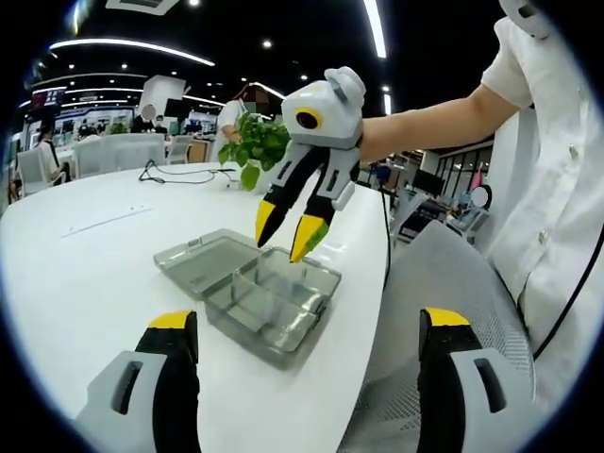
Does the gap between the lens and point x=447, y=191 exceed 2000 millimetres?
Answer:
Yes.
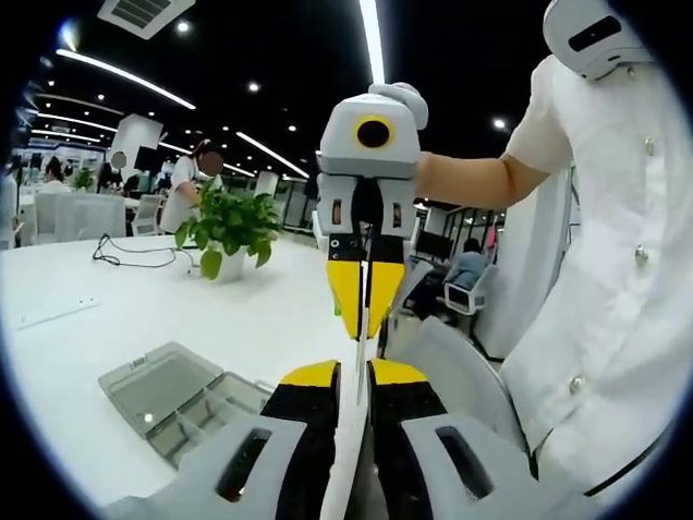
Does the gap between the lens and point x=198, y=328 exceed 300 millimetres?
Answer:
Yes.
